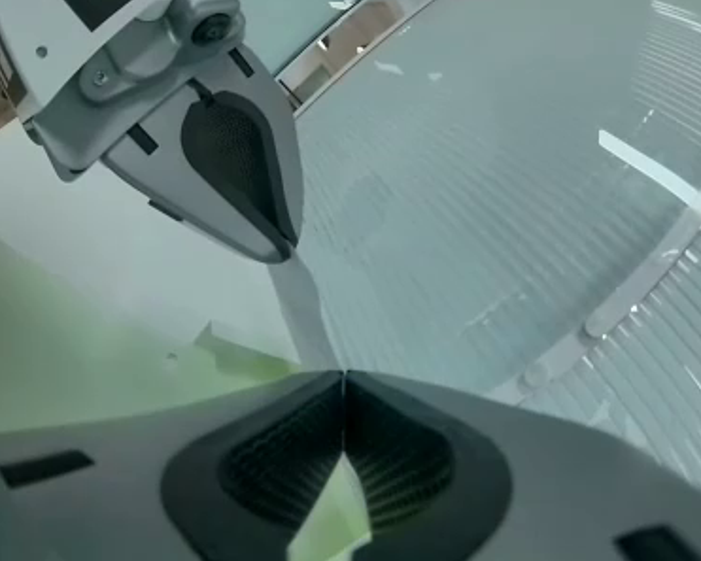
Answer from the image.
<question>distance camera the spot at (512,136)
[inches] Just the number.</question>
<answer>16.2</answer>
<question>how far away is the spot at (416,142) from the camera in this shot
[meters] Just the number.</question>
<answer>0.543</answer>
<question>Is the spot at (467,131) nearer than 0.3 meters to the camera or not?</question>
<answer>no</answer>
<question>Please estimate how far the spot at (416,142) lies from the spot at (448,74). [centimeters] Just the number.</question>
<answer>21.3</answer>
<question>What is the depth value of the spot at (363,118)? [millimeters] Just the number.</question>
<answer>677</answer>
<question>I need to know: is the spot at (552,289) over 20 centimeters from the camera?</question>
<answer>yes</answer>
